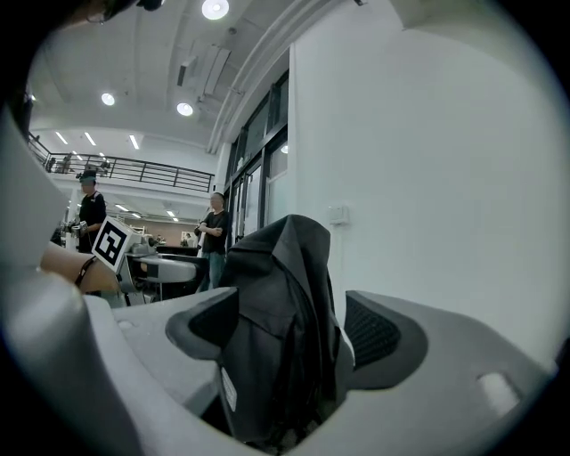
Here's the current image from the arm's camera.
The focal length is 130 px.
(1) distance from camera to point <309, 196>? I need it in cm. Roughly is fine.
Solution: around 78 centimetres
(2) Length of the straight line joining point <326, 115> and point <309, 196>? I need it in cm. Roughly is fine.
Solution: around 56 centimetres
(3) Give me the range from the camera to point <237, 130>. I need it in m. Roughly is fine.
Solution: around 3.74 metres
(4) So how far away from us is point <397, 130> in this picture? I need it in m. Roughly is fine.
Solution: around 0.40 metres
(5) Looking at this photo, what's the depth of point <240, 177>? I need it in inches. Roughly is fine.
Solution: around 110 inches
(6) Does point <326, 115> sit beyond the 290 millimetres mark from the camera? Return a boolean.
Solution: true
